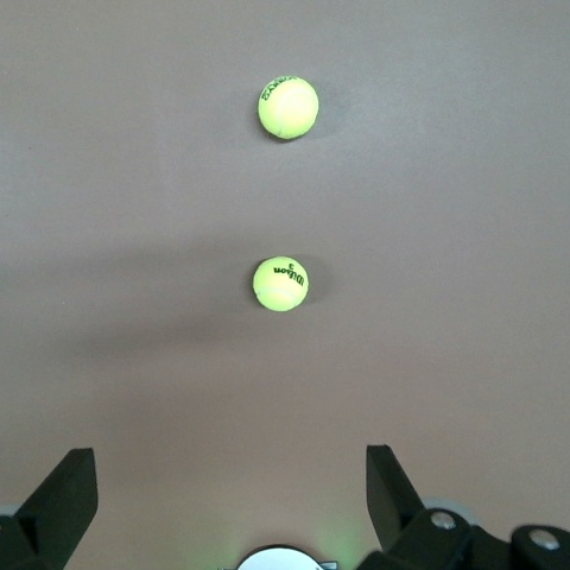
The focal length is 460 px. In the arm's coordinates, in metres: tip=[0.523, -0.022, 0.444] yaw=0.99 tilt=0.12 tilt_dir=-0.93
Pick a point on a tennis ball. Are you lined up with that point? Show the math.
Tennis ball: pixel (289, 103)
Going straight down, the gripper lands at: (263, 255)
Offset right in the picture ≈ 0.032 m
Offset up in the picture ≈ 0.176 m
Picture right, in the arm's axes = (cos(yaw), sin(yaw)) = (cos(0.99), sin(0.99)) = (0.549, 0.836)
Picture up, in the arm's axes = (-sin(yaw), cos(yaw)) = (-0.836, 0.549)
Move = offset right × picture right + offset up × picture up = 0.032 × (0.549, 0.836) + 0.176 × (-0.836, 0.549) = (-0.130, 0.123) m
Target = tip + move = (0.523, -0.022) + (-0.130, 0.123) = (0.393, 0.101) m
Length of the move = √((-0.130)² + 0.123²) = 0.179 m
Lined up (within 0.02 m)? 0.179 ≥ 0.02, so no
